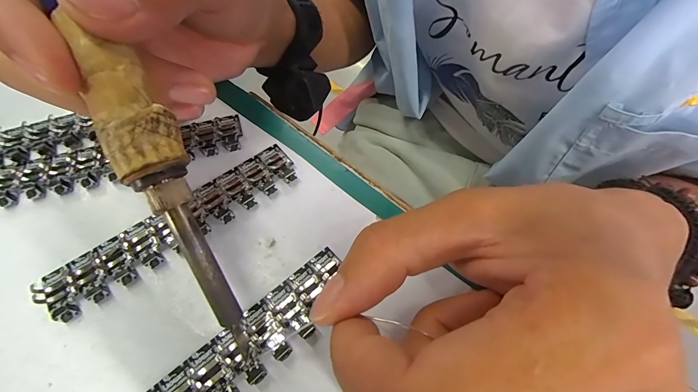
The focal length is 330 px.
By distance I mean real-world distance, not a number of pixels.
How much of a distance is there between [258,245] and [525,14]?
0.692 ft

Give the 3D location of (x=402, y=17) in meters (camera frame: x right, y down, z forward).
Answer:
(0.040, -0.134, 0.248)

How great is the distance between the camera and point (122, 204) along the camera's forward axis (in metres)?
0.150

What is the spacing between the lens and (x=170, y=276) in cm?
13.7

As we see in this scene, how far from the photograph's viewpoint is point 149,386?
0.383 ft

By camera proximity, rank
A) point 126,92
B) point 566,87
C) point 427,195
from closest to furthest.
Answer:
point 126,92, point 566,87, point 427,195

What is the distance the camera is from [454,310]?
0.328 feet

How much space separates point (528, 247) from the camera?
0.090 metres

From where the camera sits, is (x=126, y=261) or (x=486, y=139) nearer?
(x=126, y=261)

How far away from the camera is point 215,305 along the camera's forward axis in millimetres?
109

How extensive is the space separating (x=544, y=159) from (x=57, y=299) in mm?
293

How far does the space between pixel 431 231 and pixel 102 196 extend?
0.485 ft

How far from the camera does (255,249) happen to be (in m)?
0.143

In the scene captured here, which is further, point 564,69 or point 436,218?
point 564,69

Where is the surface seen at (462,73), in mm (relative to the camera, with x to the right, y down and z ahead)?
(100, -108, 291)

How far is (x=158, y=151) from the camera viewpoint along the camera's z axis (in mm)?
99

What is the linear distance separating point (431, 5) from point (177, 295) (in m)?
0.284

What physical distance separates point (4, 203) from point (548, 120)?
30.6cm

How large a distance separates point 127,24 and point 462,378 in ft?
0.411

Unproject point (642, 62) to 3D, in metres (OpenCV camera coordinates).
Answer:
(0.155, -0.070, 0.174)

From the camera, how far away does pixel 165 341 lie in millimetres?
124

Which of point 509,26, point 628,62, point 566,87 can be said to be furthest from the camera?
point 566,87

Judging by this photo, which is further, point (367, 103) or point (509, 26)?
point (367, 103)
